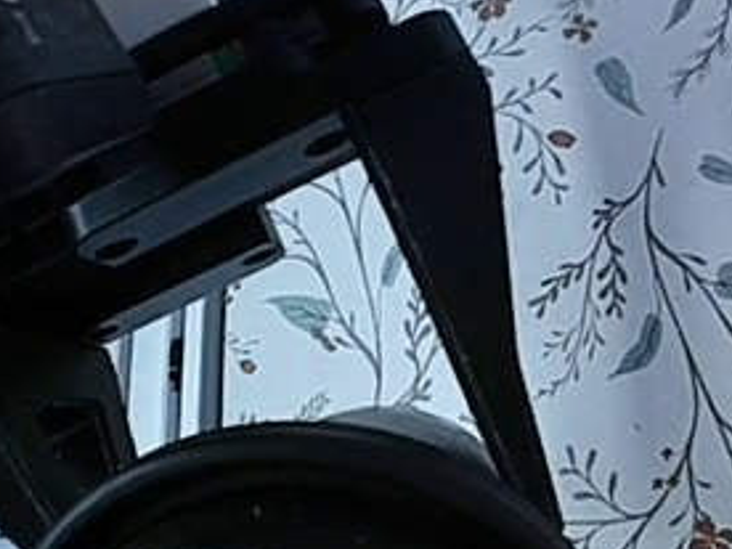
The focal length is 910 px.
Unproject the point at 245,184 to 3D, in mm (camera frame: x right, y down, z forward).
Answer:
(-20, -15, 148)

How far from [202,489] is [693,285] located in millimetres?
234

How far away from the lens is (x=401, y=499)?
104 millimetres

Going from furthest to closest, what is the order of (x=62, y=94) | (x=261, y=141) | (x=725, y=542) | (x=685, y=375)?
(x=685, y=375)
(x=725, y=542)
(x=261, y=141)
(x=62, y=94)

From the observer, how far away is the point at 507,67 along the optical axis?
0.371 metres

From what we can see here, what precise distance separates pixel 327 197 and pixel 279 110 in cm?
24.7

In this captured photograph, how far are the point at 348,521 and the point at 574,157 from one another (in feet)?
0.864

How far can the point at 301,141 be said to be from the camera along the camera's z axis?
0.141 metres

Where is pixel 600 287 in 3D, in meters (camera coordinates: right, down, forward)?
(0.084, 0.005, 0.315)

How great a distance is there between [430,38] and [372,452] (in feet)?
0.213

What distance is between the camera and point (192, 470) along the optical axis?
10.8 centimetres

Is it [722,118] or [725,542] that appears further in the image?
[722,118]

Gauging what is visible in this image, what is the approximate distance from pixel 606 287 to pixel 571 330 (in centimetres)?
2.0

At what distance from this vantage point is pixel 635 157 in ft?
1.078

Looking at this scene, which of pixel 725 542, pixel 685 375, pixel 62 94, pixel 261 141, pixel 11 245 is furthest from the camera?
pixel 685 375

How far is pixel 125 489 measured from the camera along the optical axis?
110mm

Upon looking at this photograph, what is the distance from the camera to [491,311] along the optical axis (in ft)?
0.455

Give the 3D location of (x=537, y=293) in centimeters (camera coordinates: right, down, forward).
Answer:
(6.2, 0.7, 32.5)

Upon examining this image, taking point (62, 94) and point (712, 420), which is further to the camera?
point (712, 420)

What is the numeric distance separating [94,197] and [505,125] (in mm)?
244

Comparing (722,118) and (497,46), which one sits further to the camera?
(497,46)

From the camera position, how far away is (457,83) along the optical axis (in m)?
0.135

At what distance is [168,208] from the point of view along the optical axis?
0.145 m
